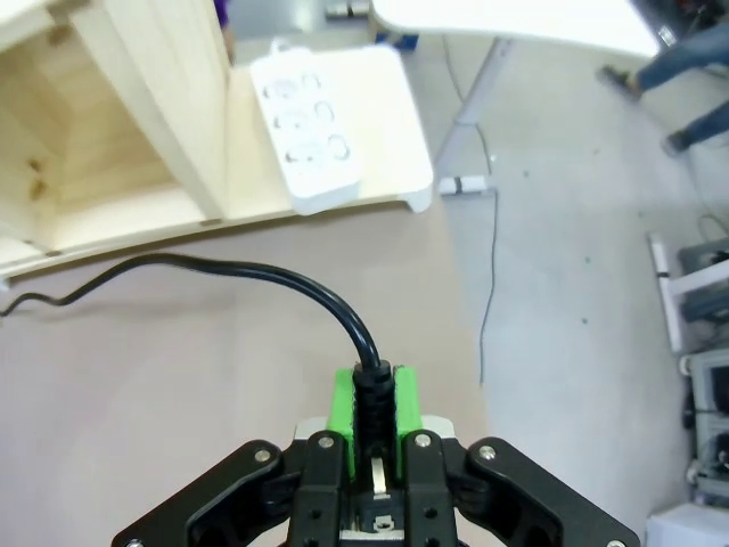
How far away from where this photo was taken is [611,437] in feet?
4.174

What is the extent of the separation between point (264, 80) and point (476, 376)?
381 millimetres

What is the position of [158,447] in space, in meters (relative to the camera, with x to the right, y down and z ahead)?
(-0.219, 0.175, 0.378)

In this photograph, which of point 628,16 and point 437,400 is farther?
point 628,16

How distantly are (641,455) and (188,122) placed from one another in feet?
5.761

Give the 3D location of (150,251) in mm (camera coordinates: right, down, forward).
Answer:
(-240, -35, 420)

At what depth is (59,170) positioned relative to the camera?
35.5 cm

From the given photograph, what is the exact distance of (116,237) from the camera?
1.166 feet

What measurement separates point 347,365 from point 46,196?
1.202ft

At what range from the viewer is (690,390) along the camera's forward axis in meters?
1.335

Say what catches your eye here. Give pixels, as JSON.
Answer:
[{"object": "cable", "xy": [229, 272]}]

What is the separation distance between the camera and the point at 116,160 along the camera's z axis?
369 mm

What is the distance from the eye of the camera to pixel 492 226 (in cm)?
143.4

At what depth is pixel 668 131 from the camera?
1.667 meters

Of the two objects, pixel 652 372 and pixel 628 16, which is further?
pixel 652 372

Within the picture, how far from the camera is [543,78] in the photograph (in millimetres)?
1637

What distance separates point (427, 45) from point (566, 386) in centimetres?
156.2

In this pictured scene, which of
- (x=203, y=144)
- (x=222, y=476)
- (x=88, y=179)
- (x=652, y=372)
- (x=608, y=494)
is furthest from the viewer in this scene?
(x=652, y=372)
